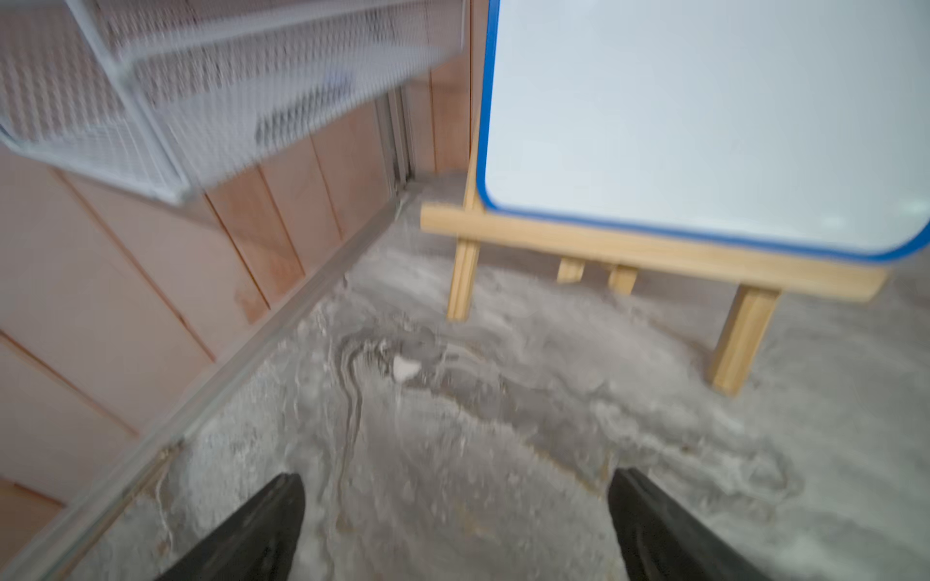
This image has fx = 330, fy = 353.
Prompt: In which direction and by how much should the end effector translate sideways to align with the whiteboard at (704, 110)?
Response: About 4.6 in to the right.

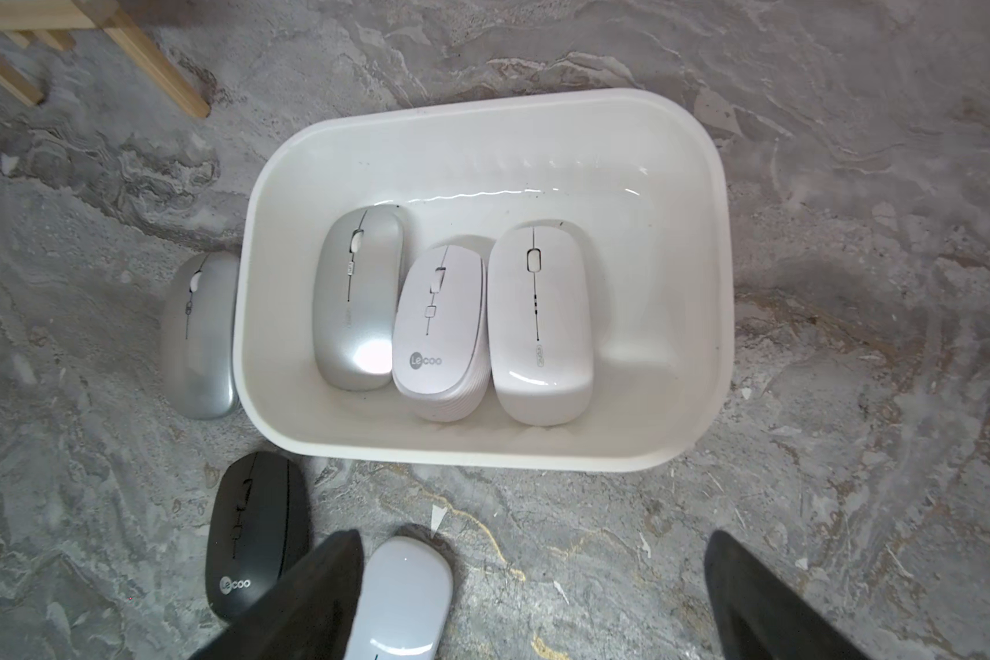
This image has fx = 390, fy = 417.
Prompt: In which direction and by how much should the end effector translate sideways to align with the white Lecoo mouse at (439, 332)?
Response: About 2.2 in to the left.

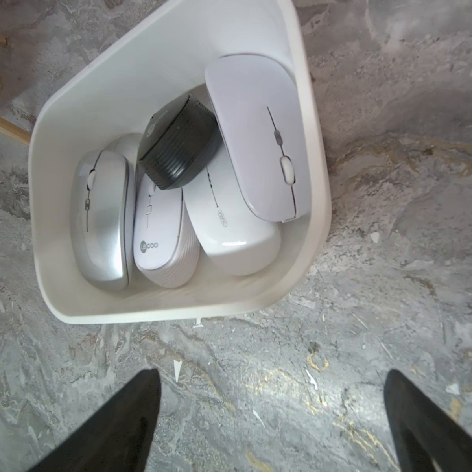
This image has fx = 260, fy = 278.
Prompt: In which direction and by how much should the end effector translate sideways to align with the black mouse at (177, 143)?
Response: About 2.3 in to the left.

